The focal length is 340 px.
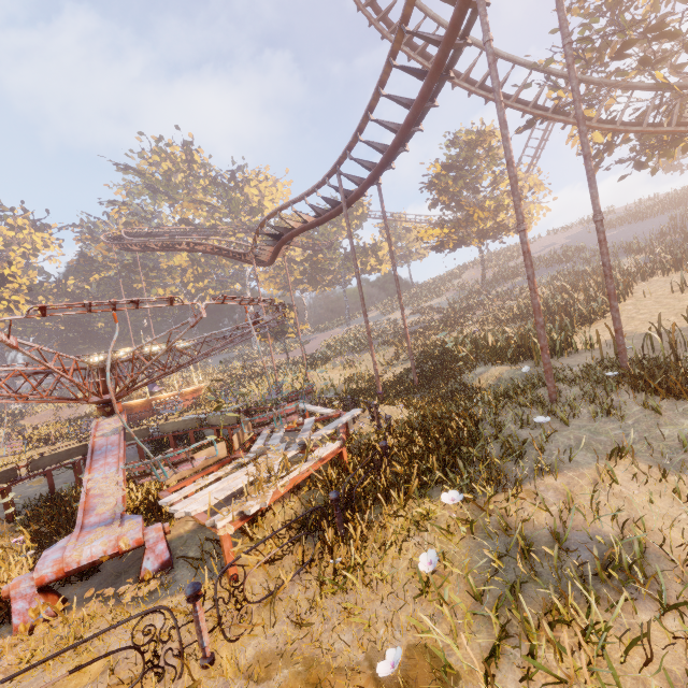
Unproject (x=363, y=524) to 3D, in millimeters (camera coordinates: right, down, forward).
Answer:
(289, 2615, 4996)

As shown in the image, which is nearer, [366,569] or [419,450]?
[366,569]

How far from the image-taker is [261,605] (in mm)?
4039

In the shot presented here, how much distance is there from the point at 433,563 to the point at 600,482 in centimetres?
273

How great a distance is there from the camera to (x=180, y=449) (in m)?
5.11

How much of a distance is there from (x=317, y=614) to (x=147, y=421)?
2276 centimetres

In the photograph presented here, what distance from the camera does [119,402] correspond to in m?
8.96

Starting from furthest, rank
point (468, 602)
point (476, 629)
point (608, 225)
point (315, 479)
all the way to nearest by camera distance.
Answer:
point (608, 225) > point (315, 479) > point (468, 602) > point (476, 629)

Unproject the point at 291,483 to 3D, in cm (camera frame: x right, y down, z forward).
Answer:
(-86, 230, 569)

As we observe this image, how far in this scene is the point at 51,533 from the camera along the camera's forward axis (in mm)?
7145

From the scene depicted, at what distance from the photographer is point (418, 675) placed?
9.32ft

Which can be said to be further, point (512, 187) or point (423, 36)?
point (423, 36)

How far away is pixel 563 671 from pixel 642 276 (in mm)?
26850

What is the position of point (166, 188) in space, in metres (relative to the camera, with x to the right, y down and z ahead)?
(-30.98, -27.05, 59.91)

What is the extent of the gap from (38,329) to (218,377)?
4913 cm

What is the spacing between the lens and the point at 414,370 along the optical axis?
15.2 m

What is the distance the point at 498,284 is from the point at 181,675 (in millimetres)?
43446

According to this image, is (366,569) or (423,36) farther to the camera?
(423,36)

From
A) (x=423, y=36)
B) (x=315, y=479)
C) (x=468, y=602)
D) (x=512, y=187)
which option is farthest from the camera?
(x=423, y=36)

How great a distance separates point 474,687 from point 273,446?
5512 millimetres

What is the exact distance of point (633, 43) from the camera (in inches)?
445

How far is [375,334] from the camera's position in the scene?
1487 inches

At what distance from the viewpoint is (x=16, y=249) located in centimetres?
5950
